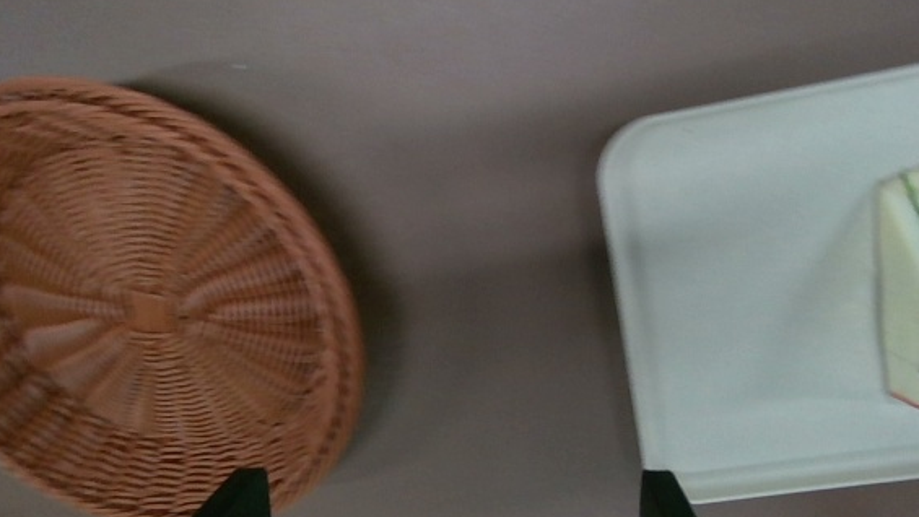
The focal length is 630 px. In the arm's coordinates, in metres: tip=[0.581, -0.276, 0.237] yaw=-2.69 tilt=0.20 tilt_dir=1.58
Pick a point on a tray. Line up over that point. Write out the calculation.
Tray: pixel (731, 301)
Where the gripper would land: (516, 233)
Gap right in the picture ≈ 0.131 m
Gap up in the picture ≈ -0.041 m
Picture right, in the arm's axes = (cos(yaw), sin(yaw)) = (cos(-2.69), sin(-2.69)) = (-0.900, -0.436)
Picture up, in the arm's axes = (-sin(yaw), cos(yaw)) = (0.436, -0.900)
Move = gap right * picture right + gap up * picture up = 0.131 * (-0.900, -0.436) + (-0.041) * (0.436, -0.900) = (-0.136, -0.020) m
Goal = tip + move = (0.581, -0.276) + (-0.136, -0.020) = (0.445, -0.296) m
Length of the move = sqrt((-0.136)^2 + (-0.020)^2) = 0.137 m
Lined up already (within 0.02 m)? 0.137 >= 0.02, so no
